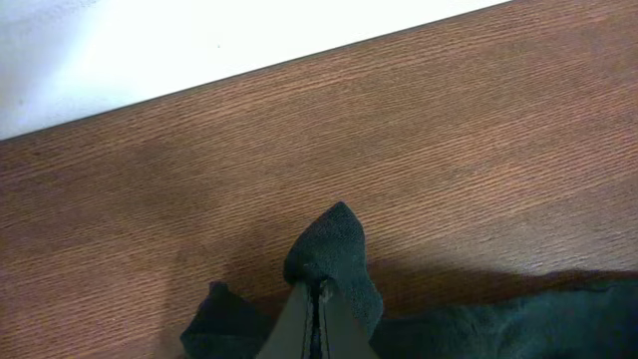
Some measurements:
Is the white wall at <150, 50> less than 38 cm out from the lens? Yes
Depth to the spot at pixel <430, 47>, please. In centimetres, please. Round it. The depth is 23 cm.
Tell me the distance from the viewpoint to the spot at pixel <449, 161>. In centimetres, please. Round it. The camera is 22 cm from the spot at pixel <449, 161>.
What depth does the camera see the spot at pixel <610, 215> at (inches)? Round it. About 8 in from the camera.
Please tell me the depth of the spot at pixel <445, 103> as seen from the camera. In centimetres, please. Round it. I'd say 22 cm.
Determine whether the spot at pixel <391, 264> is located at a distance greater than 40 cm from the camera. No
